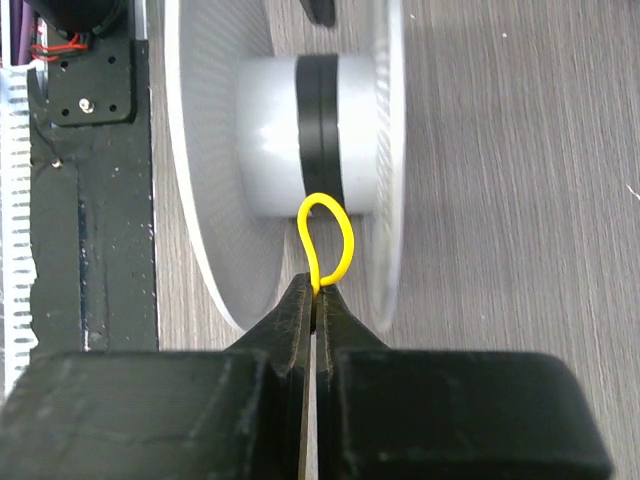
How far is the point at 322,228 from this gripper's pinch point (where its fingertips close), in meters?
0.156

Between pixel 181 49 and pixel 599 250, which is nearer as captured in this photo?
pixel 181 49

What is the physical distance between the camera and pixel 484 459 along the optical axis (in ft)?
0.096

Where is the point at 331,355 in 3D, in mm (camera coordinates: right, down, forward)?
(2, 22, 75)

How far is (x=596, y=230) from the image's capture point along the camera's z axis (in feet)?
0.950

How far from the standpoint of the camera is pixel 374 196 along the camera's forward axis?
0.584 feet

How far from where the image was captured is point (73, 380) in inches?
1.29

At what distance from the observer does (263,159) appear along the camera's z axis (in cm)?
16.8

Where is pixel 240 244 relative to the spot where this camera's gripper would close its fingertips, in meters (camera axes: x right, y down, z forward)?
(-0.031, -0.016, 0.015)

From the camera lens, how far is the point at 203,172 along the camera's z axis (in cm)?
12.6

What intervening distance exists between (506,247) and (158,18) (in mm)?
335

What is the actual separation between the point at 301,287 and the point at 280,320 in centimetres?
3.1

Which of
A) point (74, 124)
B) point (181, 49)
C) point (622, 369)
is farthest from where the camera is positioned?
point (74, 124)

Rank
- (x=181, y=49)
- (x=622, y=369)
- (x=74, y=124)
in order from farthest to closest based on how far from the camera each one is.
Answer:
(x=74, y=124), (x=622, y=369), (x=181, y=49)

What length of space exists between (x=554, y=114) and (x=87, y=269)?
38.6cm

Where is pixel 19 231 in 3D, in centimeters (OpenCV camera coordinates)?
(-24.7, -0.7, 31.7)

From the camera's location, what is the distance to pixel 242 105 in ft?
0.541

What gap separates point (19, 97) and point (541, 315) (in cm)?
45.4

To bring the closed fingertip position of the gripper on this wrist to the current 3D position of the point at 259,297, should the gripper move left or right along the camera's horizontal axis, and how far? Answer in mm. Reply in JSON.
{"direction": "left", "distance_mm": 27}

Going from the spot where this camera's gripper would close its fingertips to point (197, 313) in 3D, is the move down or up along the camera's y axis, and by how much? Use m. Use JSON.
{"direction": "down", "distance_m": 0.040}

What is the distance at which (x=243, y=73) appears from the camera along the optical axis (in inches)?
6.67

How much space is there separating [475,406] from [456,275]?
0.912 ft

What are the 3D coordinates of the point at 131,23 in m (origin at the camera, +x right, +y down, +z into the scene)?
(-0.157, -0.178, 0.319)

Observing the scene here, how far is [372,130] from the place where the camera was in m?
0.164

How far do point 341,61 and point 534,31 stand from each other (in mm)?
219

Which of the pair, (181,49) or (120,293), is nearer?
(181,49)
